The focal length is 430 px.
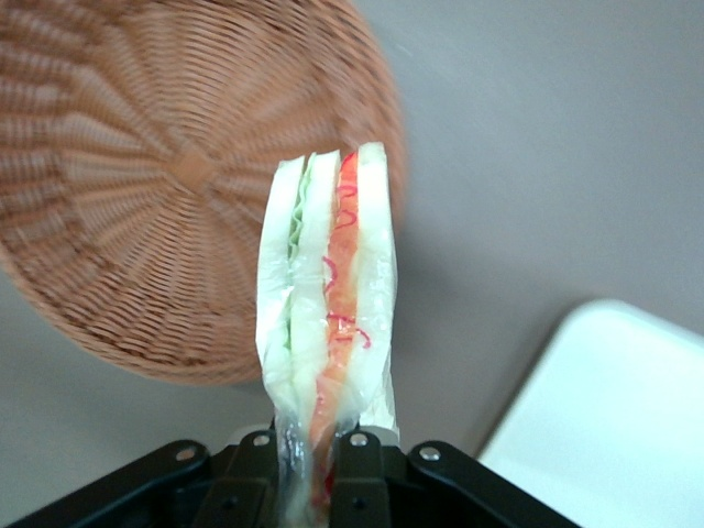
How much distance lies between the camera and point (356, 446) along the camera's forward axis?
0.114 meters

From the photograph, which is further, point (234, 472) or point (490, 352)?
point (490, 352)

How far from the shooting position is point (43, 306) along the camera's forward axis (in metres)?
0.300

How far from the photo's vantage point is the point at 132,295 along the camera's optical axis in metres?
0.333

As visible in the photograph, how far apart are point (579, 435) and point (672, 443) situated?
70mm

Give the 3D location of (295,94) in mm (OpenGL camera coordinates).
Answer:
(-40, 119, -287)

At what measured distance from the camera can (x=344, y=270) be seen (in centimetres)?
14.9

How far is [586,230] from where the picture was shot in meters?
0.300

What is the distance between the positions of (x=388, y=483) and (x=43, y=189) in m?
0.337

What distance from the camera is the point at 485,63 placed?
281 millimetres

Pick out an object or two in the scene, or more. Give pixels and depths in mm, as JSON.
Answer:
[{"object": "tray", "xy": [616, 430], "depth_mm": 333}, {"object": "sandwich", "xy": [328, 320], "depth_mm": 141}, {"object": "basket", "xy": [144, 187], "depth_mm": 317}]

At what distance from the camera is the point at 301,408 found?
0.128m

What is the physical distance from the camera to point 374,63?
23.6cm

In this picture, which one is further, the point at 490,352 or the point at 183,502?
the point at 490,352

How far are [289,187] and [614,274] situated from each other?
25.3 cm

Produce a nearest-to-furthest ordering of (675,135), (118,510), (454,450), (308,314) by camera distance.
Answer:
(118,510), (454,450), (308,314), (675,135)

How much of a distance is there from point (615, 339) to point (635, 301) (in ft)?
0.101

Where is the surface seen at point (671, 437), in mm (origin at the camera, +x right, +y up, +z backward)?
(246, -130, -330)
